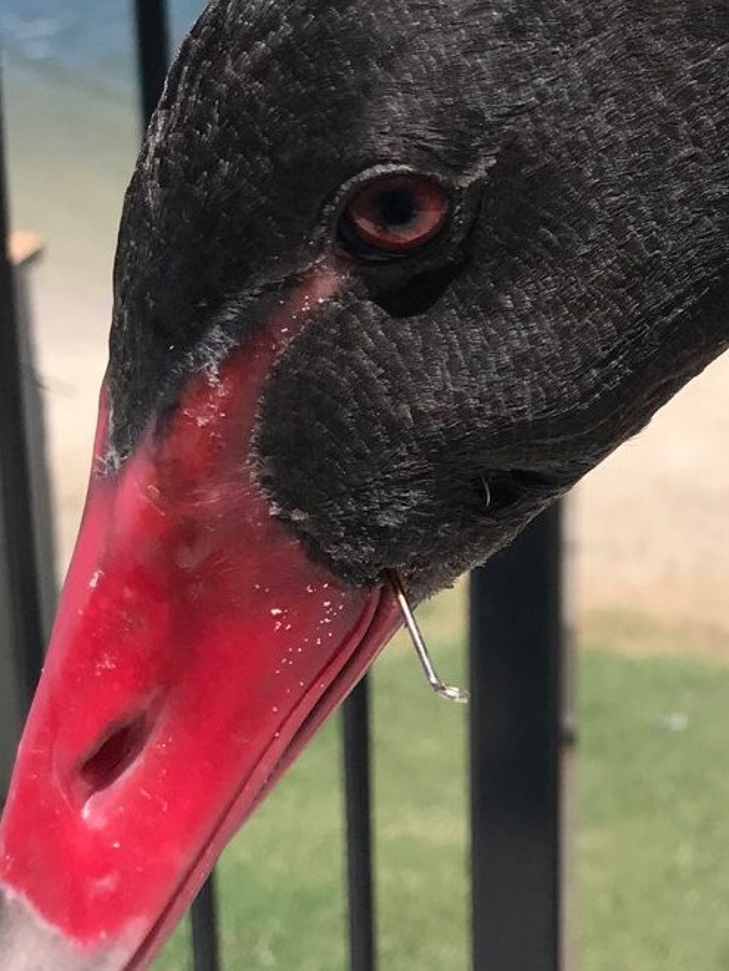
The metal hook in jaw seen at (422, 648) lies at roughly 260 mm from the camera.
